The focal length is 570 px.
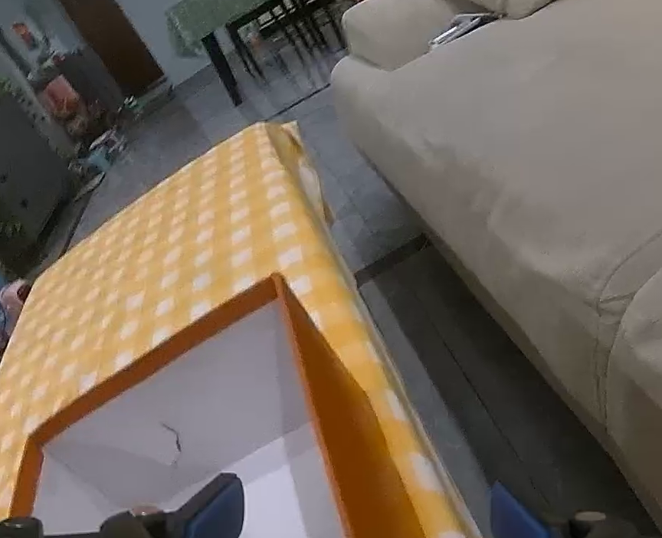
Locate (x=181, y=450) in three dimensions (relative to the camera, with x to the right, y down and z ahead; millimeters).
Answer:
(-105, 122, 374)

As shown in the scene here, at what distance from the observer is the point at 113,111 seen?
505.4 cm

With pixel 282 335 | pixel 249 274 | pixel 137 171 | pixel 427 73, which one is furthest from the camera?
pixel 137 171

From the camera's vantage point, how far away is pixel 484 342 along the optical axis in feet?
3.116

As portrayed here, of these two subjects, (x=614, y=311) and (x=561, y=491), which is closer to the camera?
(x=614, y=311)

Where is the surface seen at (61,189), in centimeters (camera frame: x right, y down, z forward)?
(-185.8, -59.3, 366.8)

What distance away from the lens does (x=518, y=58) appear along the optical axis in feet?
2.316

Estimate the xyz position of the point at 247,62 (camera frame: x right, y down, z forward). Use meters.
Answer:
(-0.555, -1.369, 3.614)

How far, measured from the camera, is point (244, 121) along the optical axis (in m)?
3.023

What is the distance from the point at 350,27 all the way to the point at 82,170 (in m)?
3.624

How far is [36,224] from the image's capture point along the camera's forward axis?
3164mm

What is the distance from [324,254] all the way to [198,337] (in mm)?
267

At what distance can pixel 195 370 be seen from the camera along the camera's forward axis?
347 mm

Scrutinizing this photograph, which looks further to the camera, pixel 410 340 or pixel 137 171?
pixel 137 171

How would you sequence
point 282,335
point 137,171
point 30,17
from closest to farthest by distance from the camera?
point 282,335 → point 137,171 → point 30,17

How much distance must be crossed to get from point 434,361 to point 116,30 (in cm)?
502.2

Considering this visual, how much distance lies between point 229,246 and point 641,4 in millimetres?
657

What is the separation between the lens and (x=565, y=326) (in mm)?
444

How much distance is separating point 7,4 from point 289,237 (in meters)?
5.120

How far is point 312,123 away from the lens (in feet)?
7.697

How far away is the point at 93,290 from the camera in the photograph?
83.3 centimetres

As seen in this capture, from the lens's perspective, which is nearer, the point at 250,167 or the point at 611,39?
the point at 611,39

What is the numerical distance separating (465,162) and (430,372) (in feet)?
1.470
